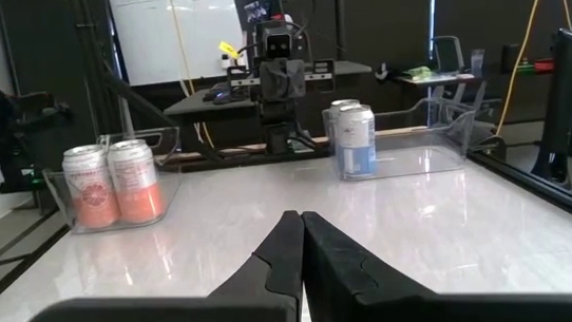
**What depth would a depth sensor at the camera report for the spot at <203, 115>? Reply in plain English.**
The depth is 4.5 feet.

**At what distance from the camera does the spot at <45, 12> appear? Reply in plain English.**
The camera is 8.7 feet from the spot at <45, 12>.

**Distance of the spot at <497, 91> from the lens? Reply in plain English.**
That's 9.9 feet.

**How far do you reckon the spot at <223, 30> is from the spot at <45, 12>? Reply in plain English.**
It comes to 4.7 feet.

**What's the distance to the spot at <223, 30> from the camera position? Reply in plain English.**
10.4 feet or so.

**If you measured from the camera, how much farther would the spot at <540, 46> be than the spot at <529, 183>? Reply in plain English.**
by 7.9 feet

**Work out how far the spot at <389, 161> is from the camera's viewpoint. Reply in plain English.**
Looks like 2.3 feet.

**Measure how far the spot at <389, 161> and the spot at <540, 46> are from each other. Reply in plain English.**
~10.1 feet

